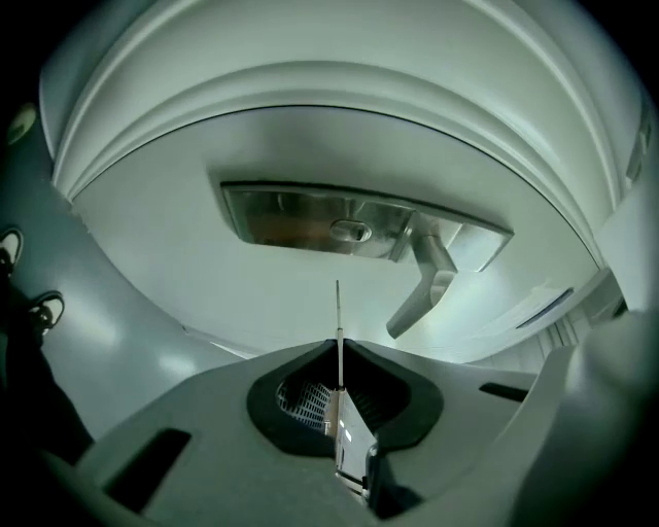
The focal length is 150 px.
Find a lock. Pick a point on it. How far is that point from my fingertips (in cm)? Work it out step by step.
Where the fingertips would meet: pixel (344, 334), depth ~ 11.0 cm
Lock: pixel (349, 232), depth ~ 14.1 cm
Ahead = object depth - fingertip depth = 14.1 - 11.0 = 3.1 cm
Right of the fingertips ~ 0.7 cm
Down from the fingertips ~ -8.2 cm
Total distance = sqrt(ahead**2 + right**2 + down**2) = sqrt(3.1**2 + 0.7**2 + (-8.2)**2) = 8.8 cm
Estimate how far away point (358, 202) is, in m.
0.120
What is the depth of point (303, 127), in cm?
8.8
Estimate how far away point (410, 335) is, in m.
0.392
